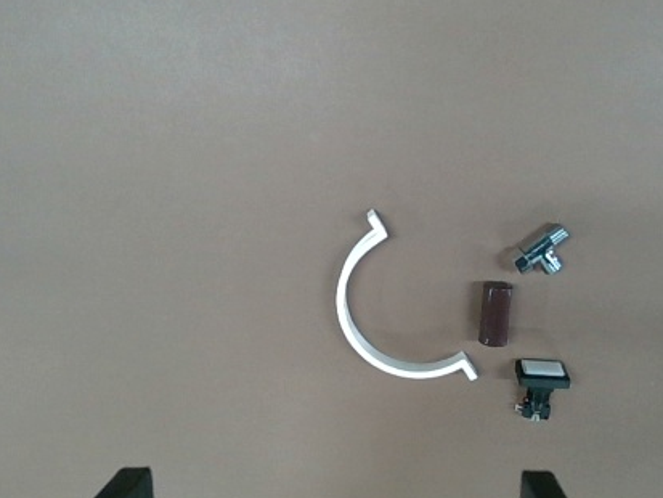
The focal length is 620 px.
Query: Measure how far the point at (551, 200) and the point at (591, 492) are from each other.
[A] 211mm [B] 330mm
Result: B
Query: Give the depth of the point at (214, 169) relative to the camera.
[A] 623mm [B] 184mm [C] 100mm [D] 338mm
Result: A
Query: Straight-line distance, the point at (490, 26) to the point at (211, 426)?
[A] 499mm [B] 917mm
Result: A
Query: If I drew a straight line from the point at (392, 394) to the point at (138, 286), how long would it be?
[A] 138mm [B] 288mm [C] 32mm [D] 66mm
Result: B
Query: What's the camera depth reading for the point at (551, 200)?
[A] 593mm [B] 976mm
Result: A
